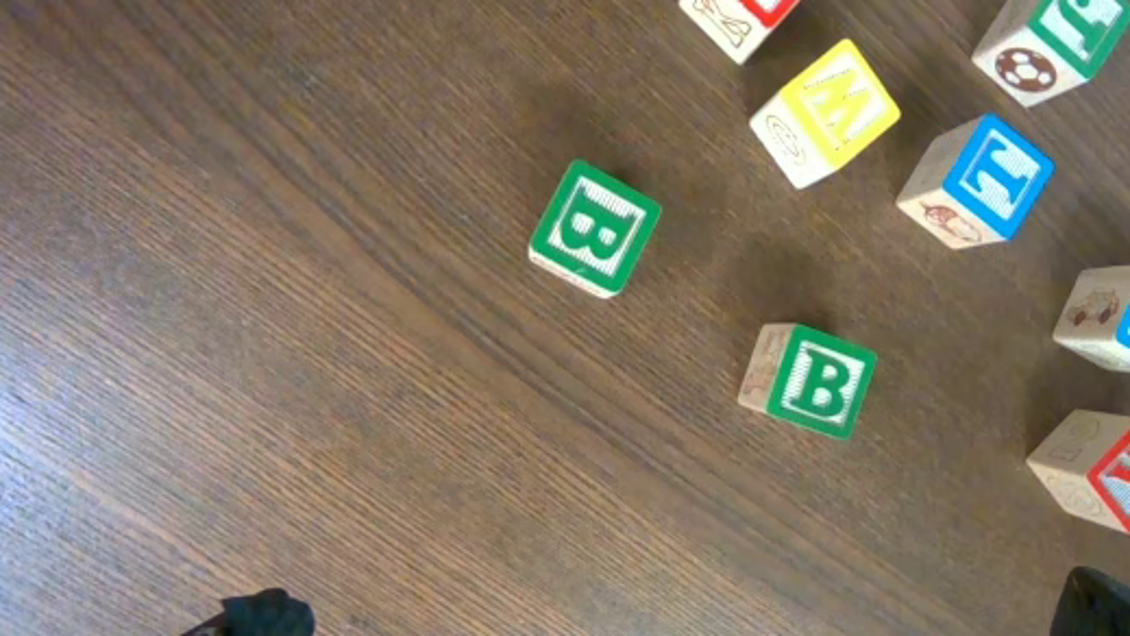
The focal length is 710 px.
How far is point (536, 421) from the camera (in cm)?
23.6
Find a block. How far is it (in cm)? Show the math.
Location: (830, 112)
Edge pixels: (774, 157), (875, 77)
Apparent size = √((875 - 774)² + (157 - 77)²) = 129 px
True size ≈ 3.9 cm
Depth = focal length × true size / apparent size = 710 × 3.9 / 129 = 21.5 cm
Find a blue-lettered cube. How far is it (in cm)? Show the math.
Location: (980, 177)
Edge pixels: (929, 152), (1027, 217)
Apparent size = √((1027 - 929)² + (217 - 152)²) = 118 px
True size ≈ 3.9 cm
Depth = focal length × true size / apparent size = 710 × 3.9 / 118 = 23.5 cm
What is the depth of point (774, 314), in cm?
24.8
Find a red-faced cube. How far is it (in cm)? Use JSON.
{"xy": [1102, 462], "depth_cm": 24.1}
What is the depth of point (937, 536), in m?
0.264
